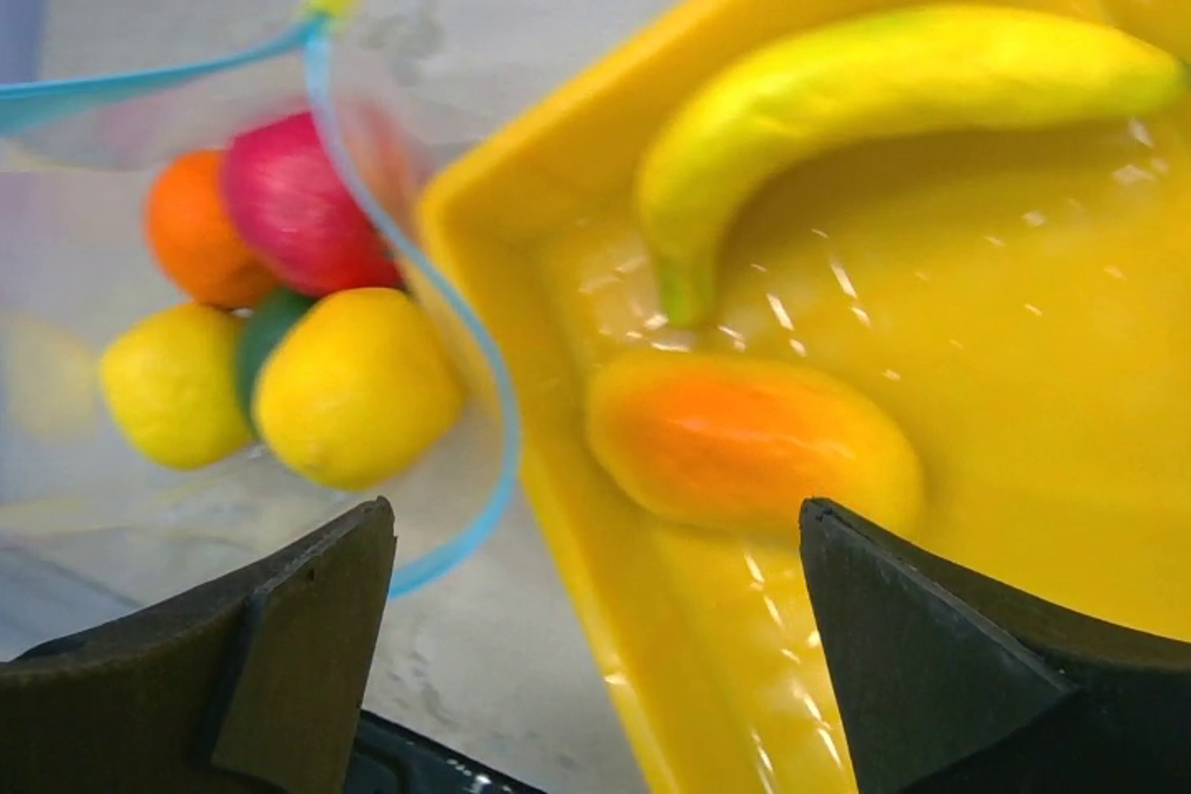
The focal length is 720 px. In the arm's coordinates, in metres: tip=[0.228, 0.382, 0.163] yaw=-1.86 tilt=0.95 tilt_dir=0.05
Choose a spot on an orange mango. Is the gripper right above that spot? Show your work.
Orange mango: at (730, 437)
Spot straight below the gripper: (719, 503)
Gap right in the picture ≈ 0.005 m
Gap up in the picture ≈ 0.021 m
Picture right, in the arm's axes = (cos(yaw), sin(yaw)) = (cos(-1.86), sin(-1.86)) = (-0.285, -0.958)
Picture up, in the arm's axes = (-sin(yaw), cos(yaw)) = (0.958, -0.285)
Move = gap right × picture right + gap up × picture up = 0.005 × (-0.285, -0.958) + 0.021 × (0.958, -0.285) = (0.019, -0.011) m
Goal = tip + move = (0.228, 0.382) + (0.019, -0.011) = (0.247, 0.371) m
Length of the move = √(0.019² + (-0.011)²) = 0.022 m
Lined up (within 0.02 m)? 0.022 ≥ 0.02, so no
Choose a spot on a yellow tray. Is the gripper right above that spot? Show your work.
Yellow tray: at (687, 596)
Spot straight below the gripper: (719, 503)
Gap right in the picture ≈ -0.027 m
Gap up in the picture ≈ -0.042 m
Picture right, in the arm's axes = (cos(yaw), sin(yaw)) = (cos(-1.86), sin(-1.86)) = (-0.285, -0.958)
Picture up, in the arm's axes = (-sin(yaw), cos(yaw)) = (0.958, -0.285)
Move = gap right × picture right + gap up × picture up = -0.027 × (-0.285, -0.958) + (-0.042) × (0.958, -0.285) = (-0.033, 0.038) m
Goal = tip + move = (0.228, 0.382) + (-0.033, 0.038) = (0.195, 0.420) m
Length of the move = √((-0.033)² + 0.038²) = 0.050 m
Lined up (within 0.02 m)? 0.050 ≥ 0.02, so no
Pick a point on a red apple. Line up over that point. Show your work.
Red apple: at (301, 222)
Spot straight below the gripper: (719, 503)
Gap right in the picture ≈ -0.141 m
Gap up in the picture ≈ 0.098 m
Picture right, in the arm's axes = (cos(yaw), sin(yaw)) = (cos(-1.86), sin(-1.86)) = (-0.285, -0.958)
Picture up, in the arm's axes = (-sin(yaw), cos(yaw)) = (0.958, -0.285)
Move = gap right × picture right + gap up × picture up = -0.141 × (-0.285, -0.958) + 0.098 × (0.958, -0.285) = (0.134, 0.107) m
Goal = tip + move = (0.228, 0.382) + (0.134, 0.107) = (0.362, 0.489) m
Length of the move = √(0.134² + 0.107²) = 0.171 m
Lined up before the move (within 0.02 m)? 0.171 ≥ 0.02, so no
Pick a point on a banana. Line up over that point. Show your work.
Banana: at (920, 70)
Spot straight below the gripper: (719, 503)
Gap right in the picture ≈ 0.064 m
Gap up in the picture ≈ 0.118 m
Picture right, in the arm's axes = (cos(yaw), sin(yaw)) = (cos(-1.86), sin(-1.86)) = (-0.285, -0.958)
Picture up, in the arm's axes = (-sin(yaw), cos(yaw)) = (0.958, -0.285)
Move = gap right × picture right + gap up × picture up = 0.064 × (-0.285, -0.958) + 0.118 × (0.958, -0.285) = (0.095, -0.095) m
Goal = tip + move = (0.228, 0.382) + (0.095, -0.095) = (0.323, 0.287) m
Length of the move = √(0.095² + (-0.095)²) = 0.134 m
Lined up before the move (within 0.02 m)? 0.134 ≥ 0.02, so no
